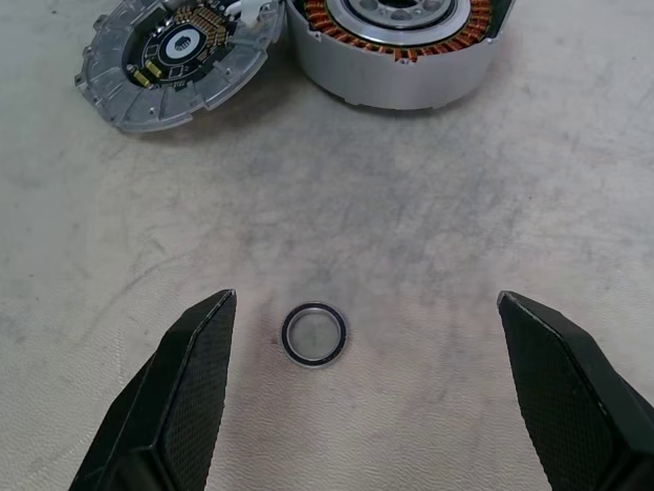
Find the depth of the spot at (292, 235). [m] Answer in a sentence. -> The spot at (292, 235) sits 0.143 m from the camera.
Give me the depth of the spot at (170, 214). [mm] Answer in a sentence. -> From where the picture was taken, the spot at (170, 214) is about 147 mm away.
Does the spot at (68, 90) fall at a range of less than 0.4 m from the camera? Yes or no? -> Yes.
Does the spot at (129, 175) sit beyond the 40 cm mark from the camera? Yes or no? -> No.
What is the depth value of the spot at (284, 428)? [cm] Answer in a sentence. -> In camera coordinates, the spot at (284, 428) has a depth of 11.3 cm.
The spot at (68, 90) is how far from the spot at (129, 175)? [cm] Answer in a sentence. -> In the real scene, the spot at (129, 175) and the spot at (68, 90) are separated by 6.2 cm, point to point.
